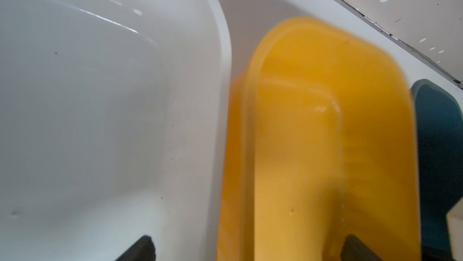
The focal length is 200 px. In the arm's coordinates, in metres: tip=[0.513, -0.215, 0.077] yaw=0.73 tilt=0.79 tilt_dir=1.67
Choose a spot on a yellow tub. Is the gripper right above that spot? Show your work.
Yellow tub: at (320, 174)
Spot straight below the gripper: (205, 218)
Gap right in the image ≈ 0.122 m
Gap up in the image ≈ 0.025 m
Image right, in the arm's axes = (cos(yaw), sin(yaw)) = (cos(0.73), sin(0.73)) = (0.745, 0.667)
Image up, in the arm's axes = (-sin(yaw), cos(yaw)) = (-0.667, 0.745)
Move = gap right × image right + gap up × image up = 0.122 × (0.745, 0.667) + 0.025 × (-0.667, 0.745) = (0.074, 0.100) m
New position = tip + move = (0.513, -0.215) + (0.074, 0.100) = (0.587, -0.115) m
Length of the move = √(0.074² + 0.100²) = 0.124 m
Lined up (within 0.02 m)? 0.124 ≥ 0.02, so no
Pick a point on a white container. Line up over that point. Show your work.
White container: at (99, 44)
Spot straight below the gripper: (205, 218)
Gap right in the image ≈ -0.069 m
Gap up in the image ≈ 0.103 m
Image right, in the arm's axes = (cos(yaw), sin(yaw)) = (cos(0.73), sin(0.73)) = (0.745, 0.667)
Image up, in the arm's axes = (-sin(yaw), cos(yaw)) = (-0.667, 0.745)
Move = gap right × image right + gap up × image up = -0.069 × (0.745, 0.667) + 0.103 × (-0.667, 0.745) = (-0.120, 0.031) m
New position = tip + move = (0.513, -0.215) + (-0.120, 0.031) = (0.393, -0.184) m
Length of the move = √((-0.120)² + 0.031²) = 0.124 m
Lined up to begin with (within 0.02 m)? 0.124 ≥ 0.02, so no
